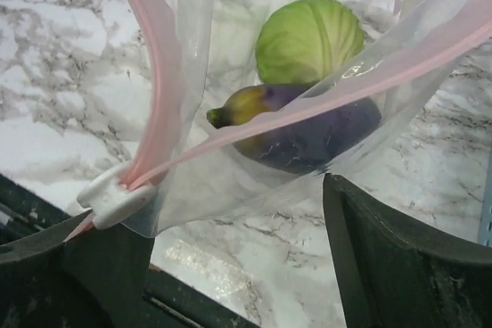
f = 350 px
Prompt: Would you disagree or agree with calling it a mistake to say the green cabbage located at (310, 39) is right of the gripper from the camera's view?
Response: Disagree.

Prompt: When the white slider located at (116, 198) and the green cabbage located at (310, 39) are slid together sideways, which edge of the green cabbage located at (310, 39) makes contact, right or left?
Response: Left.

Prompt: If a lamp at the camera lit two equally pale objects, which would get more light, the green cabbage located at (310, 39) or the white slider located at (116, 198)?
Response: The white slider.

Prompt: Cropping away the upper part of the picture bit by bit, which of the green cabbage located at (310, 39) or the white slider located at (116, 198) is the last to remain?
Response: The white slider.

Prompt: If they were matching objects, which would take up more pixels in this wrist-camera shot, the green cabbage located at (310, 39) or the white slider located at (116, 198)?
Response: The white slider.

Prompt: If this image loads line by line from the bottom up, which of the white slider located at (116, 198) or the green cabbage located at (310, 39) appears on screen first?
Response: The white slider.

